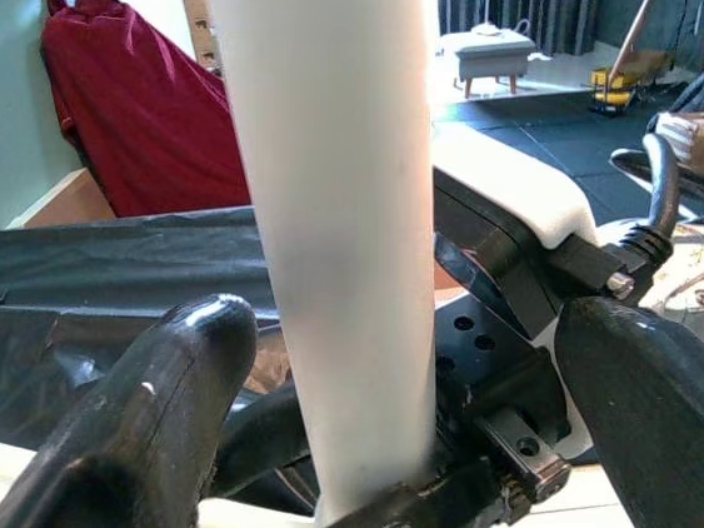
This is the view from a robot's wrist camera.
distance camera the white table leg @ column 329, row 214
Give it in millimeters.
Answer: about 82 mm
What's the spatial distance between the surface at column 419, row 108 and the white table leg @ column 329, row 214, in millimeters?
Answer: about 21 mm
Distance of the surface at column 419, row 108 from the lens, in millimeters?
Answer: about 76 mm
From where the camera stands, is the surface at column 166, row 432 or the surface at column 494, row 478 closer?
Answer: the surface at column 166, row 432
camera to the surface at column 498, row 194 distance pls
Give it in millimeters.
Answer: about 112 mm
